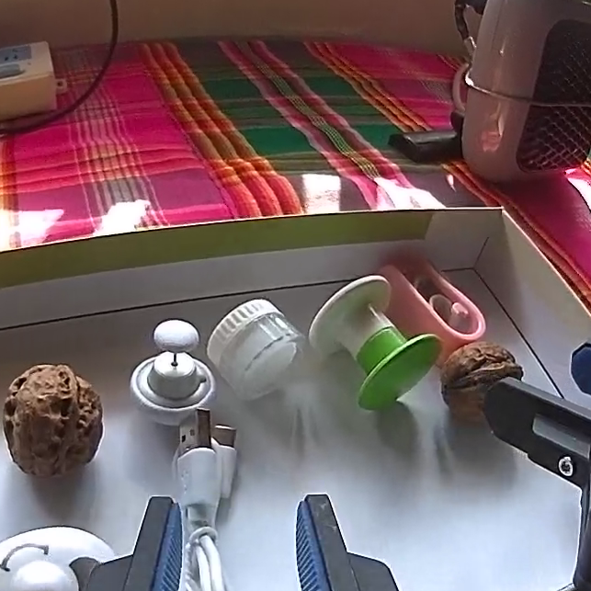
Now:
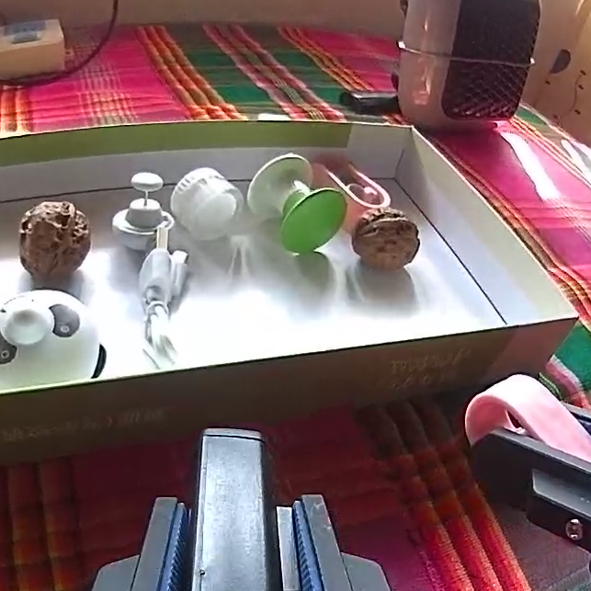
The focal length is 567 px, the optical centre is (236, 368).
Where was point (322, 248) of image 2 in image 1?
[403, 398]
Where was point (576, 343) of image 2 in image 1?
out of view
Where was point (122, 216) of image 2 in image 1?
[143, 377]
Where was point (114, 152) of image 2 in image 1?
[126, 265]
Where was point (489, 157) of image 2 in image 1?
[564, 218]
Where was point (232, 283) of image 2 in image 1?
[296, 464]
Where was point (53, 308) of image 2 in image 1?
[64, 570]
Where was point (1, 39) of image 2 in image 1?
out of view
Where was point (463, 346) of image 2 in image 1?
out of view
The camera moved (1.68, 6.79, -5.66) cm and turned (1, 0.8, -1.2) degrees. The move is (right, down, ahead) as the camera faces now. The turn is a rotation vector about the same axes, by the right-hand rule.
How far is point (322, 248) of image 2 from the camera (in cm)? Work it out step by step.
Match in image 1: (403, 398)
Lens distortion: small
Corrected for the turn = (403, 398) rotated by (-1, -0.8, 1.2) degrees = (394, 411)
Disparity in y = 411 - 248 = 163 px
Pixels from centre = 411 - 368 = 43 px
Depth = (focal length * move down - pixels from centre * move ahead) / disparity = (567 * 6.79 - 43 * (-5.66)) / 163 = (3849.93 - (-243.38)) / 163 = 4093.31 / 163 = 25.1 cm
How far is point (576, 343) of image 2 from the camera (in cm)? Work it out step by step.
Match in image 1: out of view, so can't triangulate
Depth by eye ~ 23.3 cm
